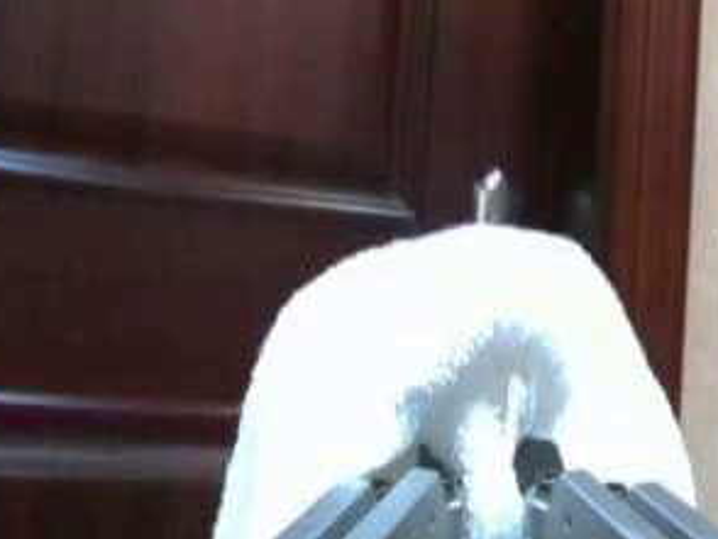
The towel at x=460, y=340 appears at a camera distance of 19.1 cm.
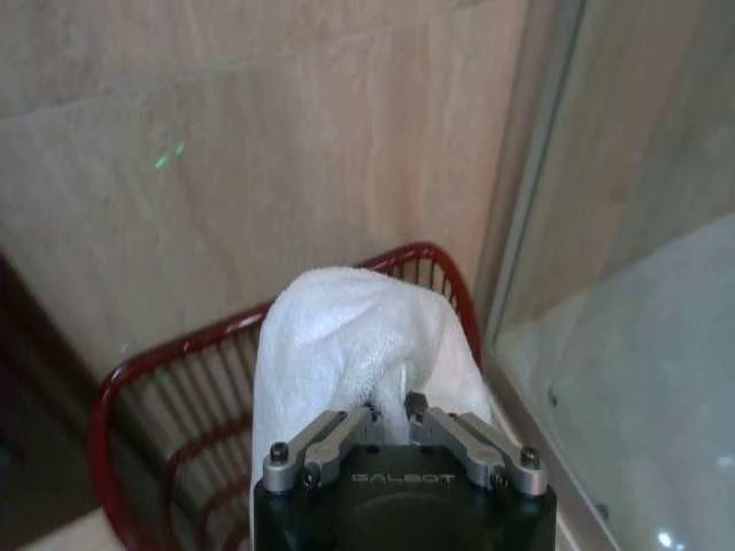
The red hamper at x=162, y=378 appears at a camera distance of 43.6 cm.
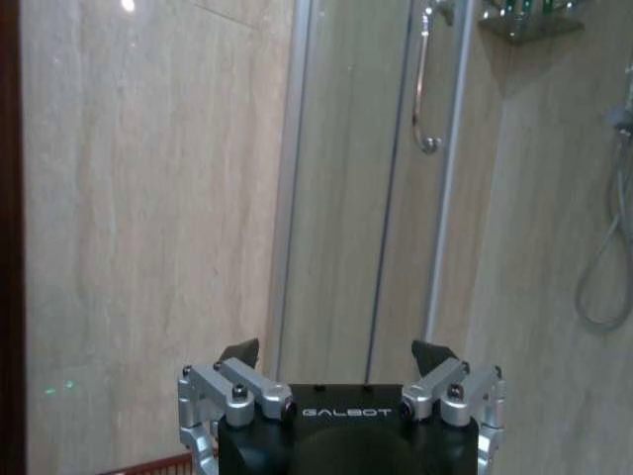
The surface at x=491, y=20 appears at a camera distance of 111.4 cm.
